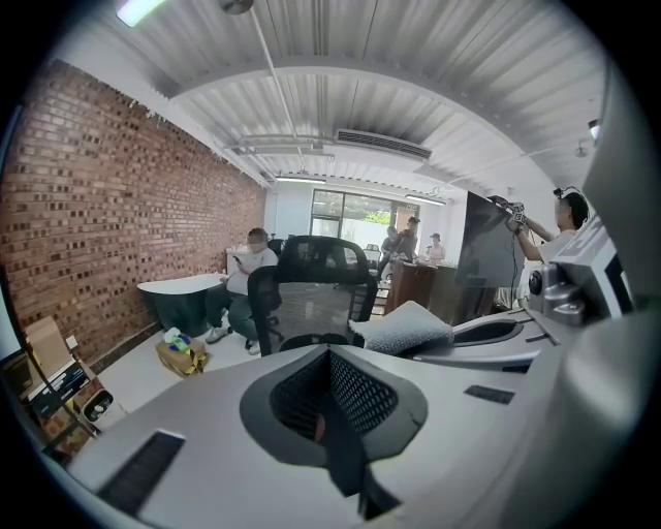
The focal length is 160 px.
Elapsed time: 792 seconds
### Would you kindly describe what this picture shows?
A fisheye view of an indoor workspace with a pale work surface in front, an office chair in the middle, and several people in the room.

### please estimate depth for the spot at x=278, y=158
A rough figure will do.
256 cm.

### Is the chair @ x=314, y=301 at less than 40 cm from the camera?
No.

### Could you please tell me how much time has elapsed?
The elapsed time is 792 seconds.

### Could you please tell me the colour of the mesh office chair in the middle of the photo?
Black

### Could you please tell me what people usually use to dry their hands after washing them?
A towel

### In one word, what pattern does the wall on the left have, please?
Brick

